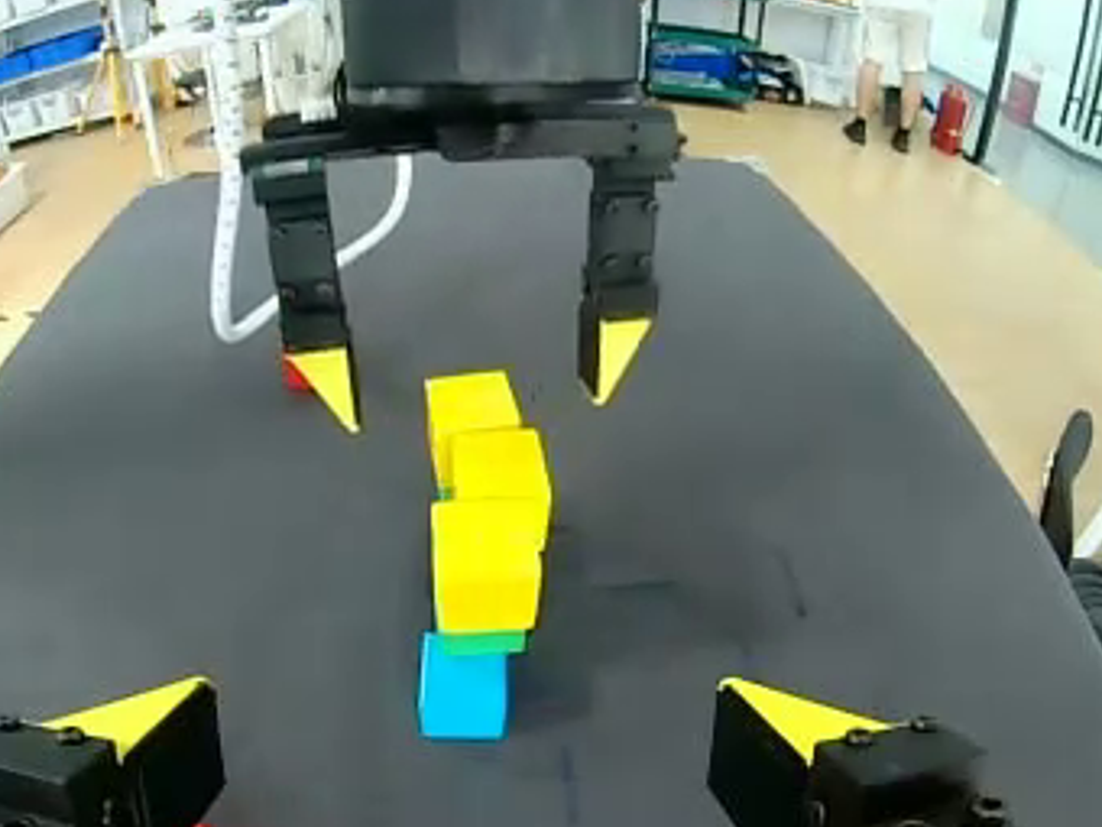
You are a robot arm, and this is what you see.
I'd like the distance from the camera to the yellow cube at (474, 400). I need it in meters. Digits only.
0.245
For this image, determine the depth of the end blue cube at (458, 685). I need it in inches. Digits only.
9.0
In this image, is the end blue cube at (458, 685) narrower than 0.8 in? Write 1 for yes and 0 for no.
0
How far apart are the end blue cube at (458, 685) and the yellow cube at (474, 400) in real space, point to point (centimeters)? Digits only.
10.1
